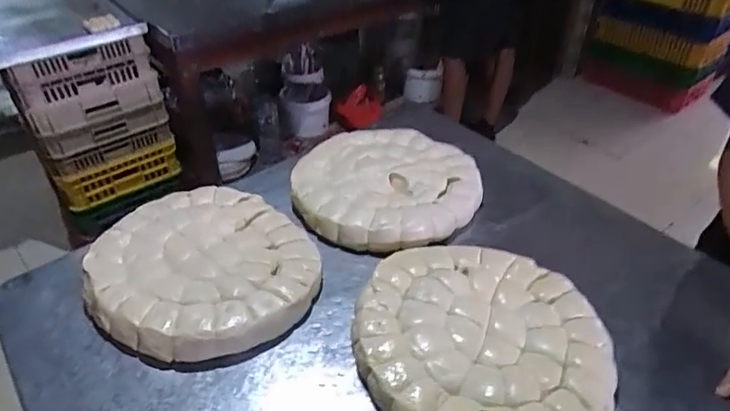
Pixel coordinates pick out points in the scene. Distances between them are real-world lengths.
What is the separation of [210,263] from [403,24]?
6.607 feet

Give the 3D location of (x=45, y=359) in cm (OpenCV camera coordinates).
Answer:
(-41.4, 19.9, 67.7)

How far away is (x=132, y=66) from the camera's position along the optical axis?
5.772ft

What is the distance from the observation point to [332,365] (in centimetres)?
67.5

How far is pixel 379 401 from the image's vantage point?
0.608m

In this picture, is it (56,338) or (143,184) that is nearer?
(56,338)

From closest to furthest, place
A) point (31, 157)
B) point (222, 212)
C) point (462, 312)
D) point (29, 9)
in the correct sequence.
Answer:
point (462, 312)
point (222, 212)
point (29, 9)
point (31, 157)

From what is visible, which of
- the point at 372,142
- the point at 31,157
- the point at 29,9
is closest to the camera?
the point at 372,142

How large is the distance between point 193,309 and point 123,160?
54.64 inches

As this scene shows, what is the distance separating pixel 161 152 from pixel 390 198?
139.9 centimetres

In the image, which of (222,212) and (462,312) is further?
(222,212)

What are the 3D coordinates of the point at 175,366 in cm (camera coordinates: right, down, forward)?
(-24.0, 20.3, 66.1)

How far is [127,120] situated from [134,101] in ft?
0.235

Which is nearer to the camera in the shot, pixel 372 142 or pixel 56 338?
pixel 56 338

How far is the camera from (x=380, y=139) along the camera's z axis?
3.329 ft

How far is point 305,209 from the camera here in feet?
2.854

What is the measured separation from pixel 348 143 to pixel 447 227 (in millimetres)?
270

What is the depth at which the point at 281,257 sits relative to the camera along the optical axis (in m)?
0.778

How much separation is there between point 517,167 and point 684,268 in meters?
0.349

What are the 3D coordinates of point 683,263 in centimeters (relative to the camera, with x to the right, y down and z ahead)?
(52.0, 9.4, 85.5)

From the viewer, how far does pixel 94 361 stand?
674 millimetres

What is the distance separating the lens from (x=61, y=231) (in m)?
2.206

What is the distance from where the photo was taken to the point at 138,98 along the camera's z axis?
5.978 feet
